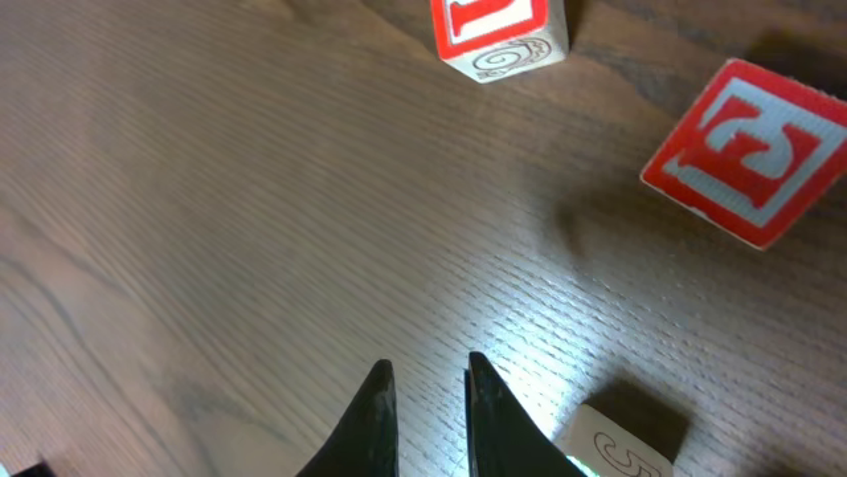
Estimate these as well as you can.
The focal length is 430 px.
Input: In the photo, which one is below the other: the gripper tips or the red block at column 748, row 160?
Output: the gripper tips
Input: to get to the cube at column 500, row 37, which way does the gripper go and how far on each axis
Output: right by 2.0 centimeters, up by 7.2 centimeters and forward by 4.8 centimeters
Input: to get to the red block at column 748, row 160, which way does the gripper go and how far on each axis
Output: right by 6.7 centimeters, up by 4.9 centimeters and forward by 1.4 centimeters
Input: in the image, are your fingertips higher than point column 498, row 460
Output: yes
